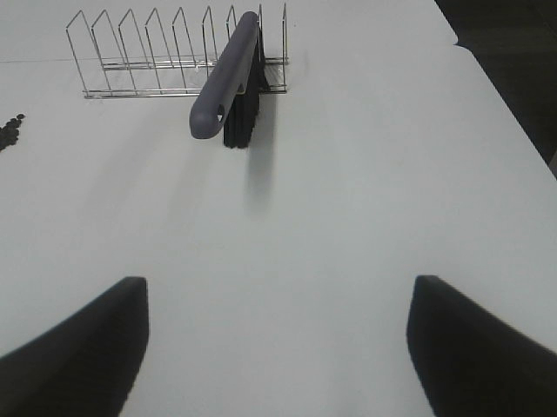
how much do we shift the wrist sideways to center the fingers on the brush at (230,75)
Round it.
left 0.04 m
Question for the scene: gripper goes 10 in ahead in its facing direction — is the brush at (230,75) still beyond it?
yes
